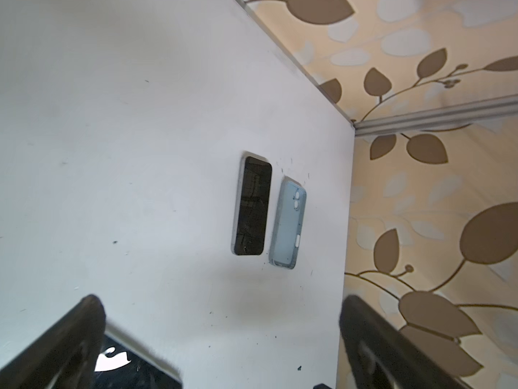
Question: tool tip to the light blue case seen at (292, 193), distance please
Answer in a sentence.
Answer: Measured at the fingertips, my distance to the light blue case is 41.1 cm.

Question: Checking alignment with the phone seen at (256, 169): does the arm go left or right? Answer in a sentence.
Answer: To center on the phone seen at (256, 169), the arm must translate right.

Question: How far must the jaws travel forward to reach the level of the phone seen at (256, 169)? Answer in a sentence.
Answer: For the fingertips to be even with the phone seen at (256, 169), the arm must advance 30.0 cm.

